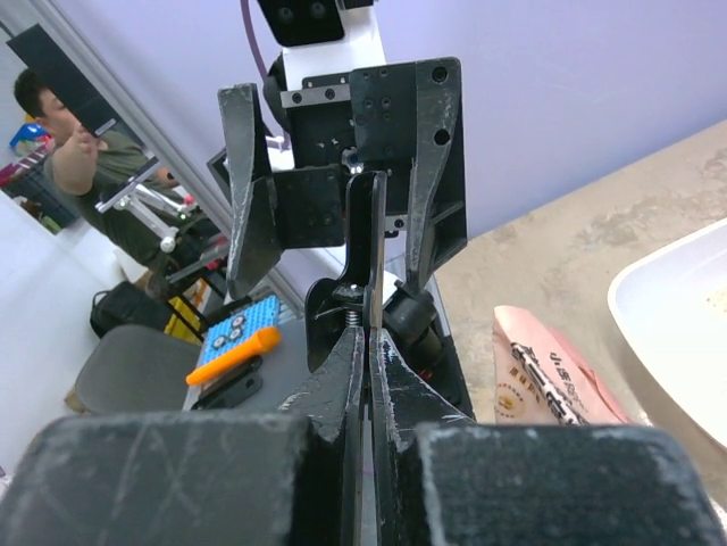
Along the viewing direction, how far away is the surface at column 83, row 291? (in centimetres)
Approx. 258.0 centimetres.
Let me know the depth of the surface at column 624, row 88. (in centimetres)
Approx. 74.8 centimetres.
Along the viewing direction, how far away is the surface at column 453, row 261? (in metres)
Approx. 0.847 metres.
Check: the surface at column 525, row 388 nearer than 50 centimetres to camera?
Yes.
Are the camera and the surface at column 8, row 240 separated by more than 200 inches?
No.
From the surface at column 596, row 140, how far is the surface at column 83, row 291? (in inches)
Approx. 108.8 inches.
